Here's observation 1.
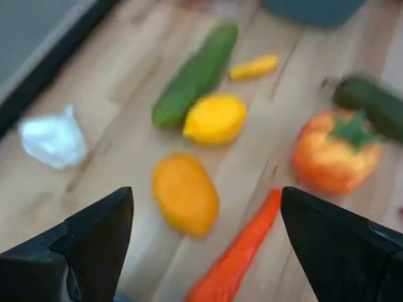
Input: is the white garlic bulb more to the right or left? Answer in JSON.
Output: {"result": "left"}
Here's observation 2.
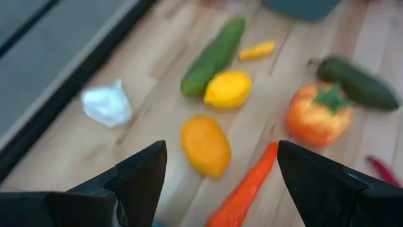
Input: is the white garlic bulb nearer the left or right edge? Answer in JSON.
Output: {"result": "left"}
